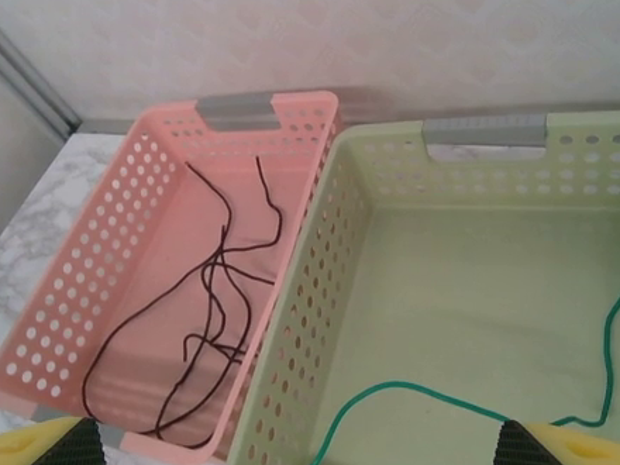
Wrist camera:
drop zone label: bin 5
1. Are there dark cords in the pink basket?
Yes, several dark cords.
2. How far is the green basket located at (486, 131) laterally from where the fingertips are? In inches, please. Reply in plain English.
Should be 4.8 in right.
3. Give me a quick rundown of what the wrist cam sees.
Two plastic baskets with perforated sides and grey handles sit side by side on a marbled surface, one pink and one light green. The pink one holds several dark cords or wires, and a teal cord lies across the green one. Yellow and black gripper fingertips show at the bottom corners.
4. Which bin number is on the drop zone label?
The drop zone label says bin 5.
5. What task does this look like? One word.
Sorting
